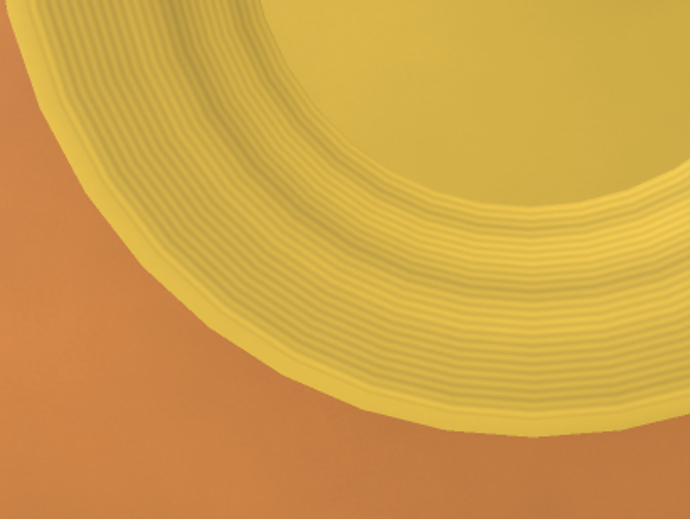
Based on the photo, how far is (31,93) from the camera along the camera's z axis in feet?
0.618

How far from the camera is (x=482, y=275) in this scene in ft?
0.625

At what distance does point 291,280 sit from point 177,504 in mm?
58

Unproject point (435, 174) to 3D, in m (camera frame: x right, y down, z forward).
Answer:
(0.016, -0.015, 0.191)

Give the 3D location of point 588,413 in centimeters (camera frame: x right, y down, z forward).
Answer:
(4.2, 2.7, 18.9)

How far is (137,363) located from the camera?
8.00 inches

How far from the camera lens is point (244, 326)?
0.182 m

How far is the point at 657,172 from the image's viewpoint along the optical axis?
19.2 cm

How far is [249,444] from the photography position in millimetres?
208

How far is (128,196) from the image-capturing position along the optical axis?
0.176m

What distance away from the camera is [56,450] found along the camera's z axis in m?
0.208

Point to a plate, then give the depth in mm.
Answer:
(445, 135), 189 mm
